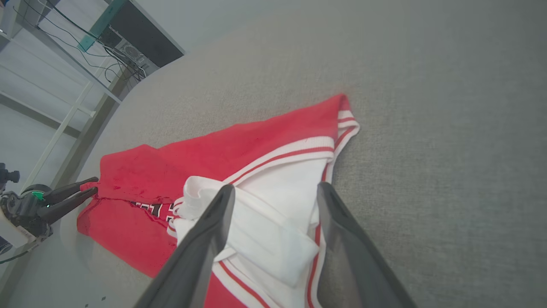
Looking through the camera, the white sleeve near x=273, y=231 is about 5.3 in away.
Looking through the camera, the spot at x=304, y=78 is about 8.5 in away.
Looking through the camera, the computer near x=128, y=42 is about 42.8 in away.
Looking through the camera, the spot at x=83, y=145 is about 59.9 in away.
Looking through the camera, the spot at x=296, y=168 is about 5.9 in away.
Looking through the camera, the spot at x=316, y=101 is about 7.6 in away.
